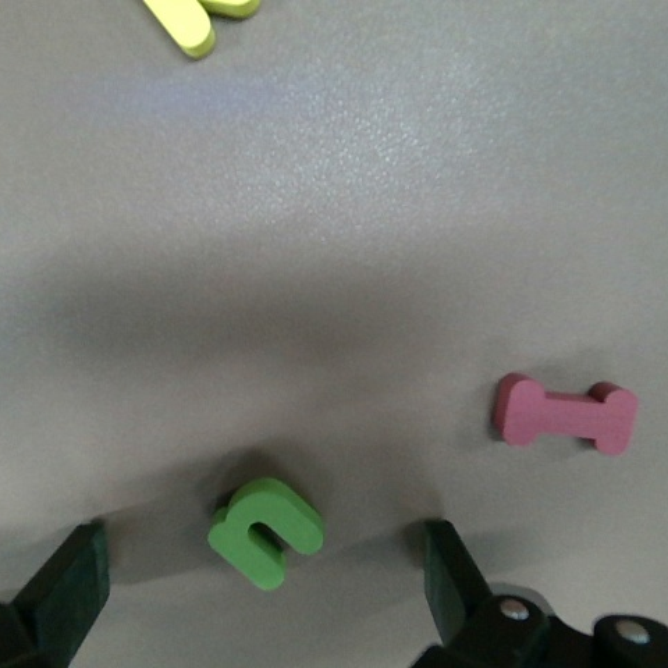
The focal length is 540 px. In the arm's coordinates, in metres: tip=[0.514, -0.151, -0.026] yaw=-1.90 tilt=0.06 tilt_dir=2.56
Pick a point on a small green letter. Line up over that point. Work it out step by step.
Small green letter: at (266, 501)
Spot straight below the gripper: (266, 532)
Offset right in the image ≈ 0.002 m
Offset up in the image ≈ 0.024 m
Image right, in the arm's axes = (cos(yaw), sin(yaw)) = (cos(-1.90), sin(-1.90)) = (-0.323, -0.946)
Image up, in the arm's axes = (-sin(yaw), cos(yaw)) = (0.946, -0.323)
Move = offset right · image right + offset up · image up = 0.002 · (-0.323, -0.946) + 0.024 · (0.946, -0.323) = (0.022, -0.010) m
Target = tip + move = (0.514, -0.151) + (0.022, -0.010) = (0.536, -0.161) m
Length of the move = √(0.022² + (-0.010)²) = 0.024 m
Lined up already (within 0.02 m)? 0.024 ≥ 0.02, so no
